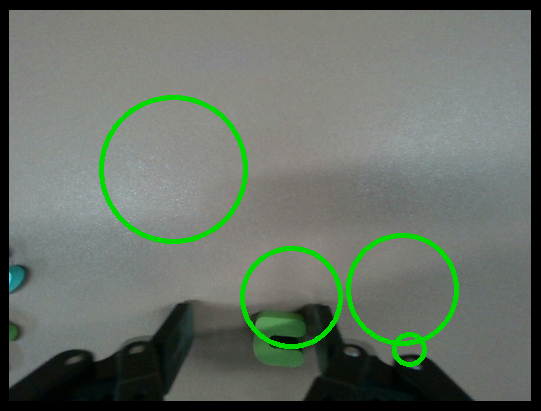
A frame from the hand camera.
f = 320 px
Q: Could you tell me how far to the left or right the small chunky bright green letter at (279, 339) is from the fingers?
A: Right 0.5 inches
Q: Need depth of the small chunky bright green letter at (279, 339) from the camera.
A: 6.0 inches
